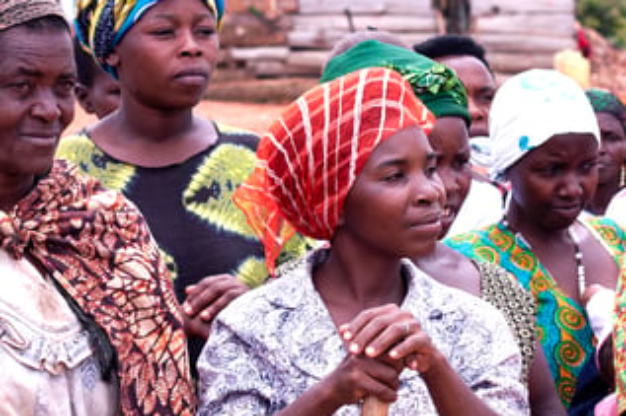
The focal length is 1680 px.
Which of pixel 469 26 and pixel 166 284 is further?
pixel 469 26

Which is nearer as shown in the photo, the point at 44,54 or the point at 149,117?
the point at 44,54

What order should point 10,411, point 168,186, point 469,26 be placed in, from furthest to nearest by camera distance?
point 469,26 → point 168,186 → point 10,411

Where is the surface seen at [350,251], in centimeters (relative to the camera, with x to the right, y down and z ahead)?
(8, 9, 341)

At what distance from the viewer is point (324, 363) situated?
3296mm

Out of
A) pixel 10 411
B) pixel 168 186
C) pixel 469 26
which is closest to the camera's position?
pixel 10 411

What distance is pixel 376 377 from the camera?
9.99 ft

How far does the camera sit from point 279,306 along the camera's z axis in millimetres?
3363

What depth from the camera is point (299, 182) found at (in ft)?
11.2

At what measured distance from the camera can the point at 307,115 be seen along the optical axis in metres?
3.38

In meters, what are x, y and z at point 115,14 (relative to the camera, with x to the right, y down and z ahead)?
(-0.47, -0.46, 3.99)

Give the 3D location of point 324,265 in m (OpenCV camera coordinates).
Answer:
(0.02, 0.12, 3.46)

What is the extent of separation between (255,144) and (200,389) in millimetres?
842

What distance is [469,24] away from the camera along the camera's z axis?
20.5 metres

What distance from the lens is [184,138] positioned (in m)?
3.99

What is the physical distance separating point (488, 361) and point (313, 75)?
55.3 feet

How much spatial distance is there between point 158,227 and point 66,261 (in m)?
0.60

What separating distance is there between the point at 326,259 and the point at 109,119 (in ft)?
2.84

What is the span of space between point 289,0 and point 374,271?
1671 centimetres

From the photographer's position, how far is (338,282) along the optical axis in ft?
11.2

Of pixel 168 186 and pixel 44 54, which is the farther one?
pixel 168 186

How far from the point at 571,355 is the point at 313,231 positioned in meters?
0.91

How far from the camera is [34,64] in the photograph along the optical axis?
10.6ft
